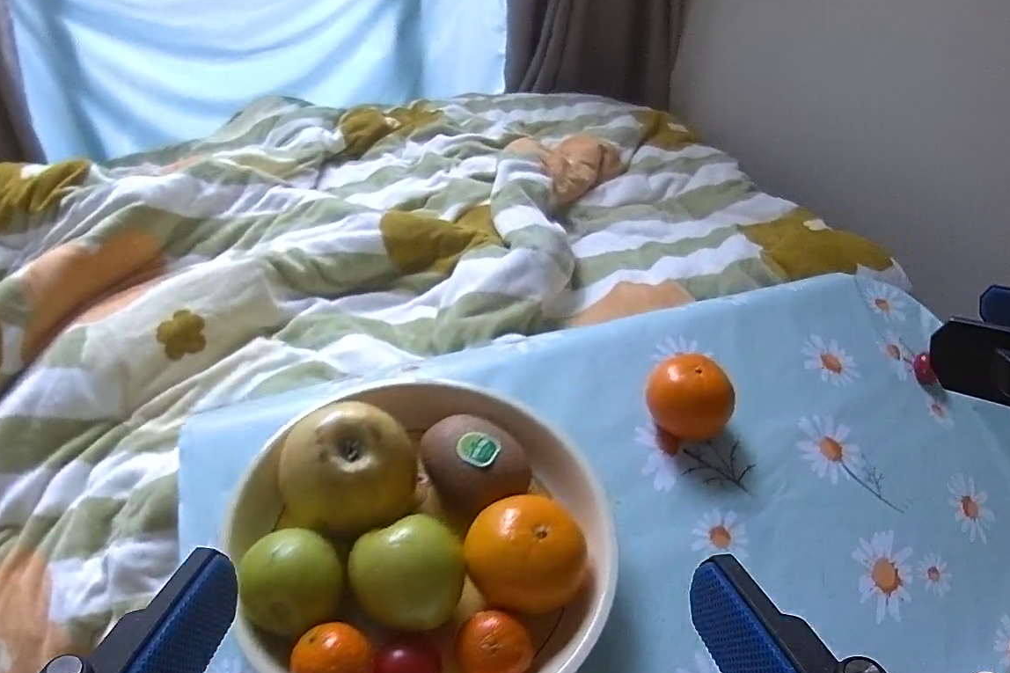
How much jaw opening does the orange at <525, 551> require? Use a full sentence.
The true width of the orange at <525, 551> is 5.6 cm.
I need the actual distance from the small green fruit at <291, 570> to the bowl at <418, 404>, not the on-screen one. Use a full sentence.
The direct distance between the small green fruit at <291, 570> and the bowl at <418, 404> works out to 12.9 cm.
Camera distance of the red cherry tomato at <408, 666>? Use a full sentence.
The z-distance from the camera to the red cherry tomato at <408, 666> is 21.7 cm.
